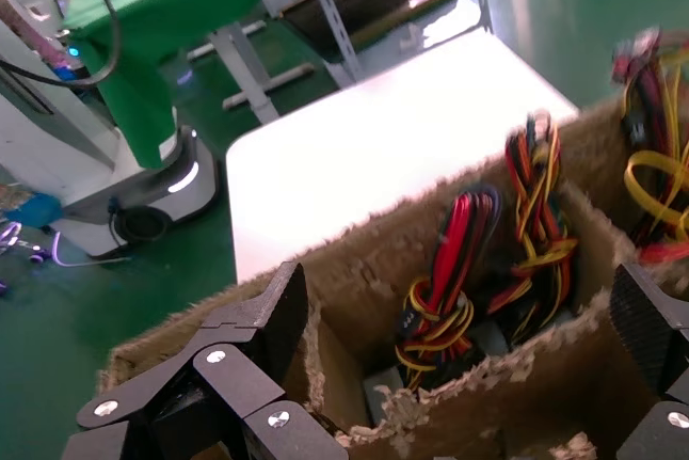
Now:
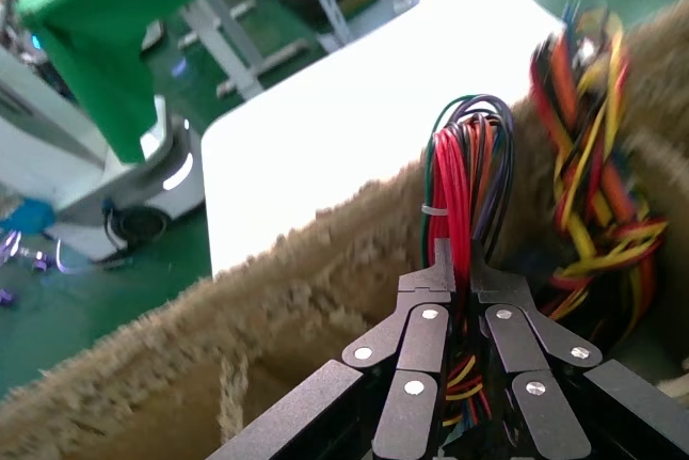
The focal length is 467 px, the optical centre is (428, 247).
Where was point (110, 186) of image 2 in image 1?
[118, 186]
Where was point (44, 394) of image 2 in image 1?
[194, 316]
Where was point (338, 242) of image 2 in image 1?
[383, 235]
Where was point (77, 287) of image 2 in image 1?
[71, 281]
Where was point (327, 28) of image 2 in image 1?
[338, 58]
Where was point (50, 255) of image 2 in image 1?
[48, 248]
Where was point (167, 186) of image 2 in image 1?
[172, 190]
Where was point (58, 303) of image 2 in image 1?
[51, 295]
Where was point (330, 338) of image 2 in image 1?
[366, 299]
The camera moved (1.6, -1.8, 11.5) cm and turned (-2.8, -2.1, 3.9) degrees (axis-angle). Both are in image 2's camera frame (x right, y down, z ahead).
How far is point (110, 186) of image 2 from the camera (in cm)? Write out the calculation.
In image 1: (118, 186)
Lens distortion: small
With the camera's turn undone = (118, 186) rotated by (2.8, 2.1, -3.9) degrees = (136, 185)
Parallax in x = 136 − 110 = 26 px
Pixels from centre = 136 − 428 = -292 px
Depth = (focal length × move right − pixels from centre × move ahead) / parallax = (467 × 1.6 − (-292) × 11.5) / 26 = (747.2 − (-3358)) / 26 = 4105.2 / 26 = 157.9 cm
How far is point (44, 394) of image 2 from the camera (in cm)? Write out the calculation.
In image 1: (194, 316)
Lens distortion: small
With the camera's turn undone = (194, 316) rotated by (2.8, 2.1, -3.9) degrees = (221, 307)
Parallax in x = 221 − 44 = 177 px
Pixels from centre = 221 − 428 = -207 px
Depth = (focal length × move right − pixels from centre × move ahead) / parallax = (467 × 1.6 − (-207) × 11.5) / 177 = (747.2 − (-2380.5)) / 177 = 3127.7 / 177 = 17.7 cm
